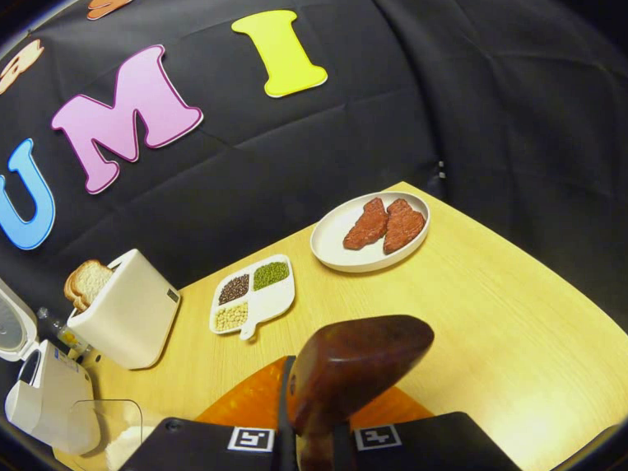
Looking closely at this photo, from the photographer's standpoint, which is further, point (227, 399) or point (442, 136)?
point (442, 136)

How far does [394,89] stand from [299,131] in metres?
0.33

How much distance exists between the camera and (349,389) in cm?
5.8

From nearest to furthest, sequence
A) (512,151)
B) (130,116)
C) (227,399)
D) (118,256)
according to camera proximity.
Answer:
(227,399)
(130,116)
(512,151)
(118,256)

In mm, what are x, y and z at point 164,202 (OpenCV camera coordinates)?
(-360, -94, 557)

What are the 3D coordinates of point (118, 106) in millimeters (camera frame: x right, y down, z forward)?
(-461, -355, 422)

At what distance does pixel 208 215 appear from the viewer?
606 mm

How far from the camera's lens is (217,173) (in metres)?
0.57

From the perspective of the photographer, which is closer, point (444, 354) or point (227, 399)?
point (227, 399)

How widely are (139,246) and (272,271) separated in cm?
40.0

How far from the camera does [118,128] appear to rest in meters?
0.45

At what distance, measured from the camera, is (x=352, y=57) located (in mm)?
549

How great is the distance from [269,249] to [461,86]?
0.69 m

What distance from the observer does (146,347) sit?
34.2 centimetres

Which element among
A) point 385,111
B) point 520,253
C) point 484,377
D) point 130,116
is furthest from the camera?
point 385,111

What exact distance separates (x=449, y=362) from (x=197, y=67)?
2.492 feet

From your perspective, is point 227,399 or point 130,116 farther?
point 130,116

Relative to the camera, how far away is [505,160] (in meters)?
0.54

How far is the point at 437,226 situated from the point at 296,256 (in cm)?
25.2

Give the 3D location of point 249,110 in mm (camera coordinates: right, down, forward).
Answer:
(-148, -333, 541)

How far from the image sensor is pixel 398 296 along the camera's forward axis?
306 mm

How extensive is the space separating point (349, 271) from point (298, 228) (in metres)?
0.35

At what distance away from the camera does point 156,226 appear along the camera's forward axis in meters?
0.57
